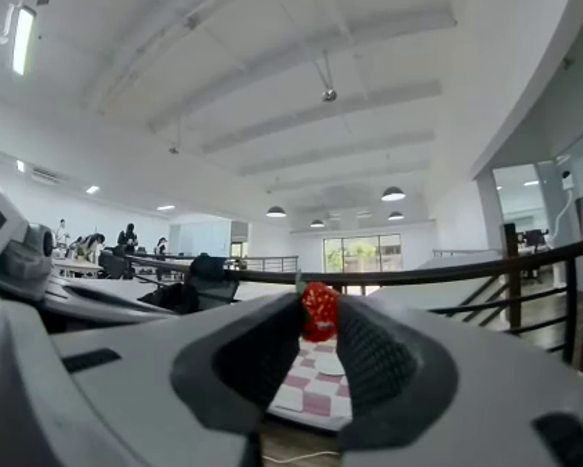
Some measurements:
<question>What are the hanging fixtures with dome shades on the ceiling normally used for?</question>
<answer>Lighting the room</answer>
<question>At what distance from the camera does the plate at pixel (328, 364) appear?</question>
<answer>0.73 meters</answer>
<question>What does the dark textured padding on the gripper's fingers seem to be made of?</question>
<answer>Rubber or soft plastic</answer>
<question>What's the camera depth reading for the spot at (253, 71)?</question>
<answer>2.40 meters</answer>
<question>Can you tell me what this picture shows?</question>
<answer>A gripper holds a small red object above a pink and white checkered surface in a bright white room with dark railings, hanging lamps and several people in the background.</answer>
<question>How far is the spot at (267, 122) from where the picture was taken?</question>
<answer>3.90 meters</answer>
